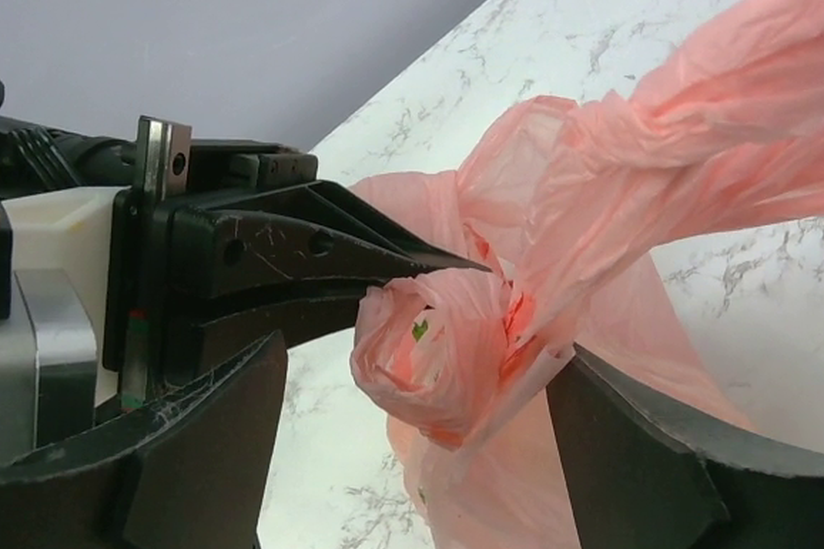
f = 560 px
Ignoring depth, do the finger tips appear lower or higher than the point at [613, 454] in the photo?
higher
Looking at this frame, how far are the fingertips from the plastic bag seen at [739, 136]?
approx 3.7 in
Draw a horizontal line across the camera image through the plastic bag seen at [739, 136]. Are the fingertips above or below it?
below
